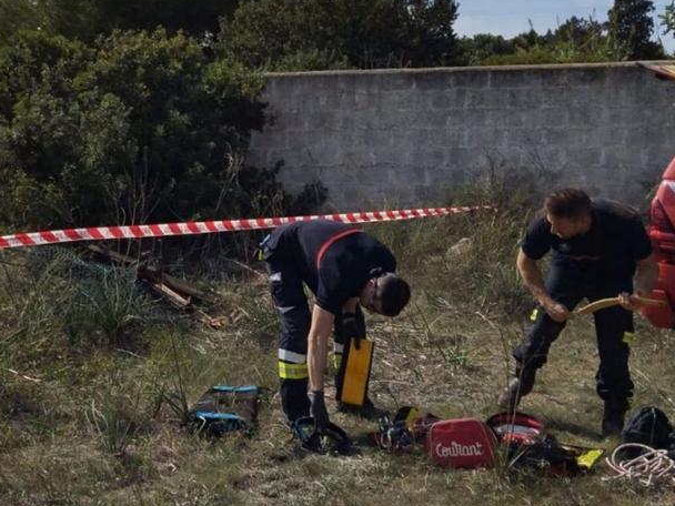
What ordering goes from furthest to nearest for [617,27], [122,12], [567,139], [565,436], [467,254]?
[122,12] → [617,27] → [567,139] → [467,254] → [565,436]

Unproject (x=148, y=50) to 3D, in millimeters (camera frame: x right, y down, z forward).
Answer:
(-1860, -1992, 9903)

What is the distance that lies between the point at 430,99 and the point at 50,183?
4.06 meters

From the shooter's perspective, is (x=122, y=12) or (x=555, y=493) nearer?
(x=555, y=493)

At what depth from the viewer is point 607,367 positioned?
220 inches

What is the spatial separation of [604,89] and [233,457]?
6.56m

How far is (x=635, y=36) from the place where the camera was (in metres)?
17.2

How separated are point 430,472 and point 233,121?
643 centimetres

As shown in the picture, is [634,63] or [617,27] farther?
[617,27]

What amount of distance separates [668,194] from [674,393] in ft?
4.21

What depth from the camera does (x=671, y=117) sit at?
9.93 meters

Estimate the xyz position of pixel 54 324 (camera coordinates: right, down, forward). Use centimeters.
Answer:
(-178, 45, 634)

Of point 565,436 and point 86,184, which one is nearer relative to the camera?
point 565,436

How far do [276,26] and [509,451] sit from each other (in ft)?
37.9

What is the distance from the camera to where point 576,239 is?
5446 millimetres

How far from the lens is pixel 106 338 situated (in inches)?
257

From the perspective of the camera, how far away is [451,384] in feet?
21.0

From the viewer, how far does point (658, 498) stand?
4.68m

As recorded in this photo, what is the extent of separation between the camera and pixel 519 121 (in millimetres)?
10391

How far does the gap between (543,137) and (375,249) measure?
18.3ft

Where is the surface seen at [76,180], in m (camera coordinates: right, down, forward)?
(-2.27, -0.63, 8.72)

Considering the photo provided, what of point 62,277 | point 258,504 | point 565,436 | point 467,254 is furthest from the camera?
point 467,254

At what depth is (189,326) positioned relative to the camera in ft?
23.3
